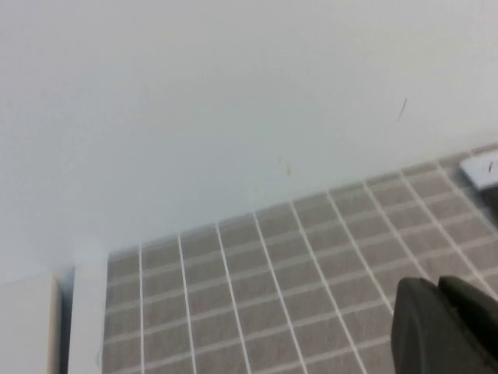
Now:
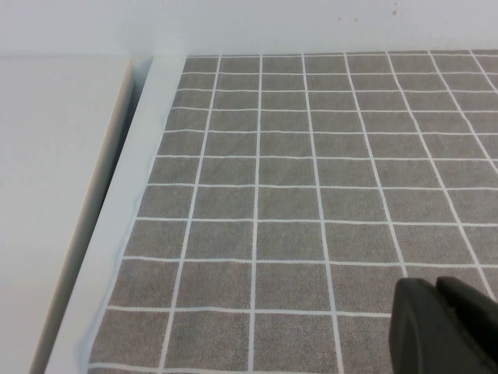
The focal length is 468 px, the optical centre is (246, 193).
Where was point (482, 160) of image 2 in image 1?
hidden
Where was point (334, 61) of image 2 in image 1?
[247, 228]
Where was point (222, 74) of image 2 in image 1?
[146, 272]
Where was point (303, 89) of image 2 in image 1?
[225, 274]
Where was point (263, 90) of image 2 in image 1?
[188, 285]
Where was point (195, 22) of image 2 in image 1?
[109, 227]
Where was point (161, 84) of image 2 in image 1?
[88, 303]
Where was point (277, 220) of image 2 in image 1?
out of view
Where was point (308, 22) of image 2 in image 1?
[214, 200]
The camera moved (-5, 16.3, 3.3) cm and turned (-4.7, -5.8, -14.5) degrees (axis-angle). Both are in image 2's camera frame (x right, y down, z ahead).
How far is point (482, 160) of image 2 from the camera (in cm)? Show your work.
In image 1: hidden, so can't triangulate
Depth by eye ≈ 41.6 cm
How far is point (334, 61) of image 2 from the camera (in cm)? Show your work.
In image 1: (247, 228)
Lens distortion: small
Without the rotation = (247, 228) rotated by (4.7, 5.8, 14.5) degrees = (290, 195)
Disparity in y = 195 - 61 = 134 px
Pixels from centre = 195 - 193 = 2 px
Depth = (focal length × move down - pixels from centre × move ahead) / disparity = (468 × 16.3 - 2 × 3.3) / 134 = (7628.4 - 6.6) / 134 = 7621.8 / 134 = 56.9 cm
